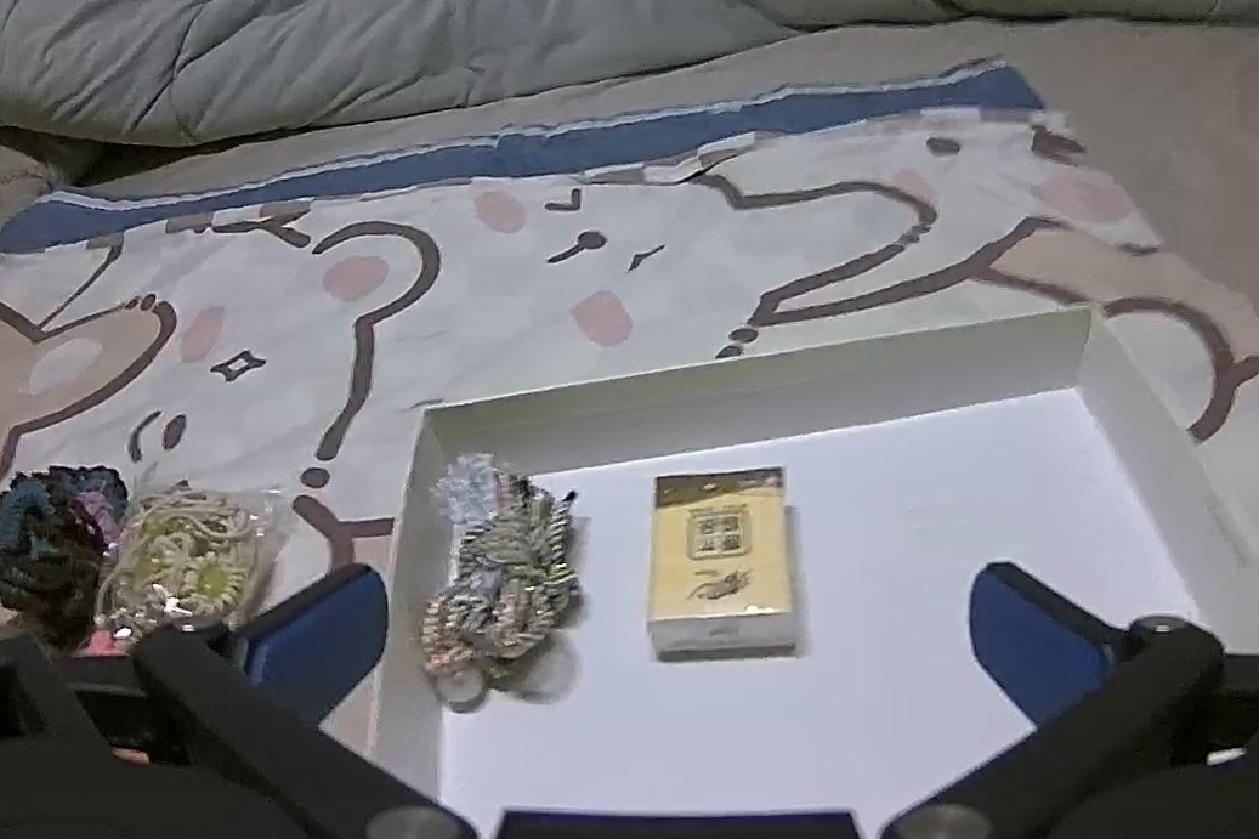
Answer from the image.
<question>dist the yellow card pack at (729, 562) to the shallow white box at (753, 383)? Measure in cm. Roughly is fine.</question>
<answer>9 cm</answer>
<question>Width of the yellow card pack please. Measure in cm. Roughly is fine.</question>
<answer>6 cm</answer>
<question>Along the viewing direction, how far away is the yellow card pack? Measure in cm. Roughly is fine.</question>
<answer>33 cm</answer>
